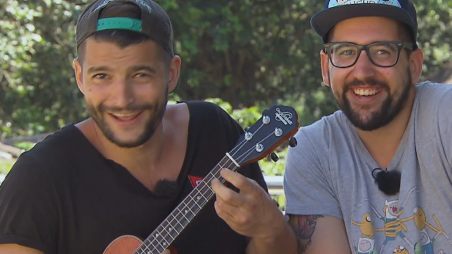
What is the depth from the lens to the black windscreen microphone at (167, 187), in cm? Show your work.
Edges: (154, 188), (178, 188)
Real size parallel to the image plane ≈ 6.6 cm
Apparent size = 178 - 154 = 24 px
Focal length ≈ 850 px
Depth = focal length × real size / apparent size = 850 × 6.6 / 24 = 233.8 cm
